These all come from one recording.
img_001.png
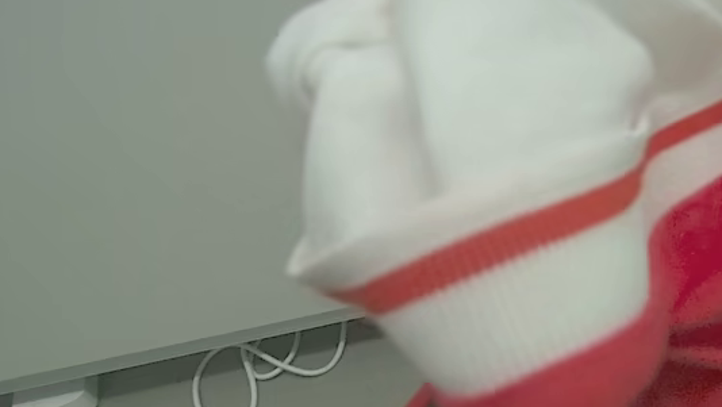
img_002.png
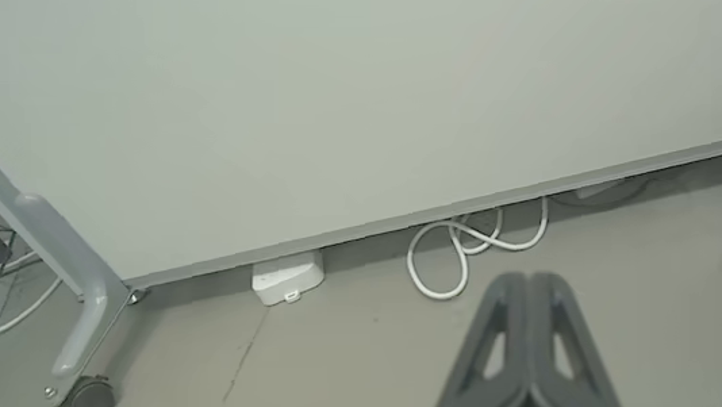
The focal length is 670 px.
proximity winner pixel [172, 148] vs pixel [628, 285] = pixel [628, 285]
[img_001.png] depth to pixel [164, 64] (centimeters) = 67.0
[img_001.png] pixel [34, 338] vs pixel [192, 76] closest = pixel [192, 76]
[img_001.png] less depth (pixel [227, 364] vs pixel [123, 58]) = pixel [123, 58]
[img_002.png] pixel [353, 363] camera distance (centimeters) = 80.3
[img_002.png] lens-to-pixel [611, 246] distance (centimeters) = 76.0
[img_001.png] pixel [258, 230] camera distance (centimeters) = 76.8
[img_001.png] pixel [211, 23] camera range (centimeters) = 64.8
